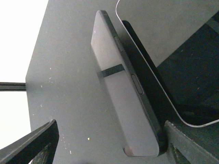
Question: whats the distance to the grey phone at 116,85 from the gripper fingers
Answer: 4.6 cm

